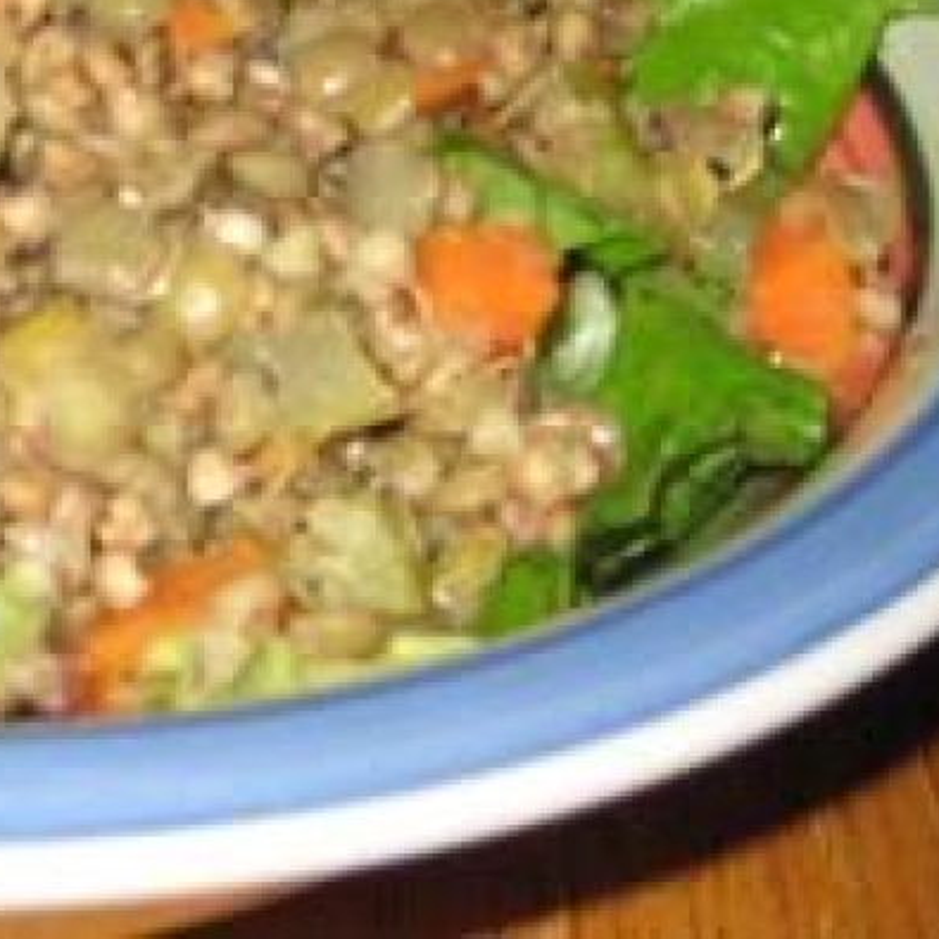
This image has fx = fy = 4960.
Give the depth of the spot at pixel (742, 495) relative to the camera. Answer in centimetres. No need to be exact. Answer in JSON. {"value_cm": 51}
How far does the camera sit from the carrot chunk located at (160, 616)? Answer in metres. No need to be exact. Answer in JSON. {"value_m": 0.47}
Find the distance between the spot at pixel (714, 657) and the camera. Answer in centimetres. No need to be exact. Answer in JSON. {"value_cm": 43}
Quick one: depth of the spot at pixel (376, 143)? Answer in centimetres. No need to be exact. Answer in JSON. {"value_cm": 52}
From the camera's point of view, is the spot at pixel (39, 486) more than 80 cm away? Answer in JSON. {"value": false}
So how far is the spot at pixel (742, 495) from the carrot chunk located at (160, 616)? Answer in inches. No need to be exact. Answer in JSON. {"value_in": 3}
